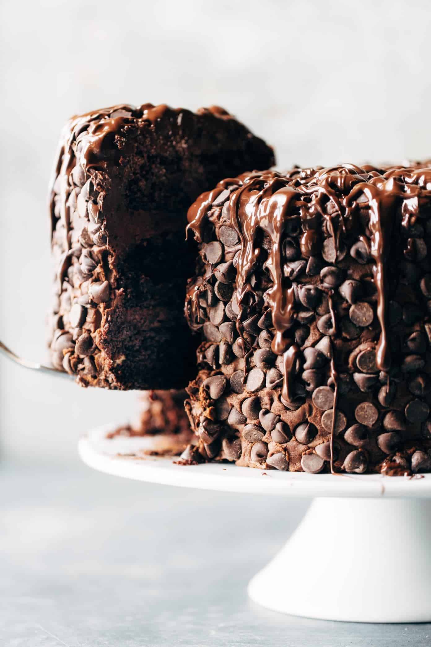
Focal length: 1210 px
The distance from the chocolate cake at pixel (134, 237) to point (398, 274) is 120 mm.
The camera's distance to the chocolate cake at pixel (134, 237) comes out to 523 mm.
The estimated distance from point (420, 283) to point (393, 466) is 73 mm.
Looking through the camera, point (393, 466) is about 477 mm away.
The camera's distance to point (420, 283) comes out to 469 mm.
